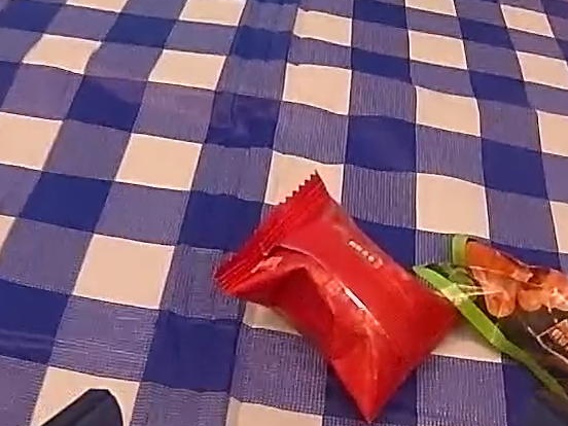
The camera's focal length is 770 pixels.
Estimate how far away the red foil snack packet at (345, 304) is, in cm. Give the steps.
True size ~ 6.2 cm
Edges: (262, 224), (412, 369)
Size in the image = sqrt((412 - 262)**2 + (369 - 224)**2) = 209 px
Distance = focal length * true size / size in the image = 770 * 6.2 / 209 = 22.8 cm
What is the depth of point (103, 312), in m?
0.228
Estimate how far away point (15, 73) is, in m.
0.302
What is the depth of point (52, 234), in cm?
24.7
